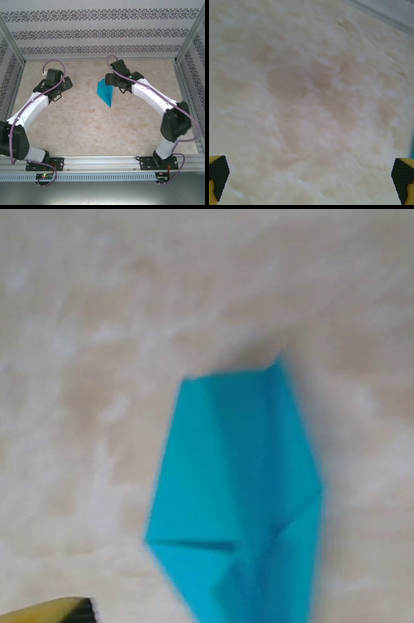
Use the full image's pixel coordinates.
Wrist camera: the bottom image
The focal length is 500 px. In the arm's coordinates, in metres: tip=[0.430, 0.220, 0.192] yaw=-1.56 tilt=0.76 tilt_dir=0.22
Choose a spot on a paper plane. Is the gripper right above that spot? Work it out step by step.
Paper plane: at (239, 529)
Going straight down, the gripper lands at: (344, 595)
Gap right in the image ≈ -0.055 m
Gap up in the image ≈ 0.035 m
Image right, in the arm's axes = (cos(yaw), sin(yaw)) = (cos(-1.56), sin(-1.56)) = (0.011, -1.000)
Image up, in the arm's axes = (-sin(yaw), cos(yaw)) = (1.000, 0.011)
Move = gap right × image right + gap up × image up = -0.055 × (0.011, -1.000) + 0.035 × (1.000, 0.011) = (0.034, 0.055) m
Target = tip + move = (0.430, 0.220) + (0.034, 0.055) = (0.464, 0.275) m
Length of the move = √(0.034² + 0.055²) = 0.065 m
Lined up (within 0.02 m)? 0.065 ≥ 0.02, so no
